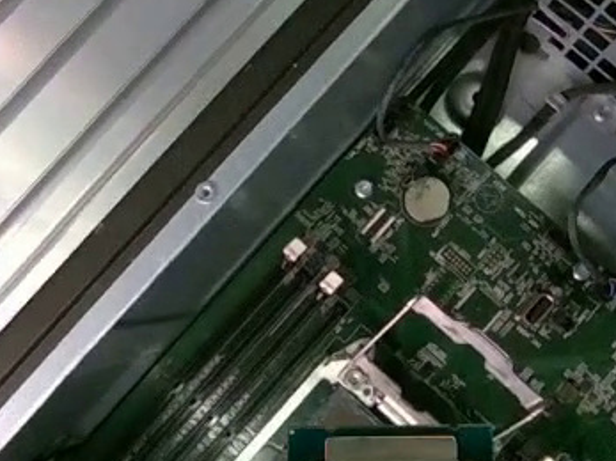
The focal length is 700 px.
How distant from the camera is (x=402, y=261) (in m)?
0.307

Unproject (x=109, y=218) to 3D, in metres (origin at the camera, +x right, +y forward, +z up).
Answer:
(-0.046, 0.165, 0.003)

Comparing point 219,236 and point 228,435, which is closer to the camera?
point 219,236

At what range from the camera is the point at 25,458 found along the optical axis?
0.887ft

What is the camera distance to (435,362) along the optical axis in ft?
0.992

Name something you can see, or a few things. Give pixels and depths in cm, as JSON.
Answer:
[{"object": "cover", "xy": [485, 344], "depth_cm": 29.8}]

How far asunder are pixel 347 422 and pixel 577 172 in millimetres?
154

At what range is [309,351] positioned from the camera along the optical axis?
30.5 centimetres

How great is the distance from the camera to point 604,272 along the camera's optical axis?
29.8 centimetres

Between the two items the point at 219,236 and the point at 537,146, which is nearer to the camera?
the point at 219,236

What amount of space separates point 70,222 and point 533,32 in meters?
0.240

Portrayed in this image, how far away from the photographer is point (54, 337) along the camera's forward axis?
0.535 ft

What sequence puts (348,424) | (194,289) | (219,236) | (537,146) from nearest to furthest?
(219,236)
(194,289)
(348,424)
(537,146)

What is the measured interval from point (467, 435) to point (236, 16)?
0.260m

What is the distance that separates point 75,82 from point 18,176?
2.15 inches

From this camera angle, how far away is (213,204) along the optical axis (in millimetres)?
164

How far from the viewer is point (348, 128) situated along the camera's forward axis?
0.957 ft

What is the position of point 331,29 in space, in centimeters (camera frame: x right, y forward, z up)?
(0.6, 16.5, 4.8)
